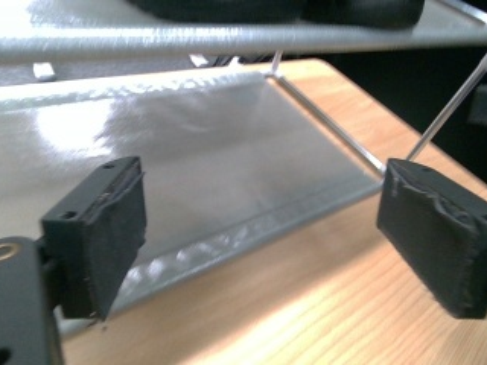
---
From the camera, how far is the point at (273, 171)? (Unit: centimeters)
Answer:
Estimated at 38.0 centimetres.
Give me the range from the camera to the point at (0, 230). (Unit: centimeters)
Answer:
The point at (0, 230) sits about 25.4 centimetres away.
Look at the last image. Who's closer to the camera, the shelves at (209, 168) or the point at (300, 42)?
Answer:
The nearer one is the point at (300, 42).
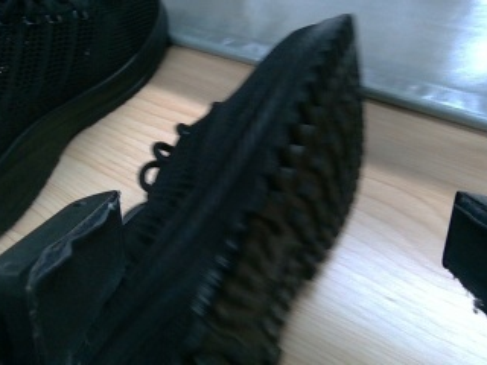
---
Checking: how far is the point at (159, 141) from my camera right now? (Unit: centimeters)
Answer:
The point at (159, 141) sits about 26.1 centimetres away.
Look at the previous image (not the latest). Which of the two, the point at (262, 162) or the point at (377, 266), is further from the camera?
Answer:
the point at (262, 162)
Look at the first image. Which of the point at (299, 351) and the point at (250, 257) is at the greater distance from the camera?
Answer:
The point at (250, 257).
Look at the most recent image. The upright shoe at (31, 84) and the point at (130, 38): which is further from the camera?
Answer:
The point at (130, 38) sits farther back.
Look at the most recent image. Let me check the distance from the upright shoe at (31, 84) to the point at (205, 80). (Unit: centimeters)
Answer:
I'd say 13.1 centimetres.
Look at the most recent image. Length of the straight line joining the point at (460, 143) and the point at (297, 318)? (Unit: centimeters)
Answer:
It comes to 15.5 centimetres.
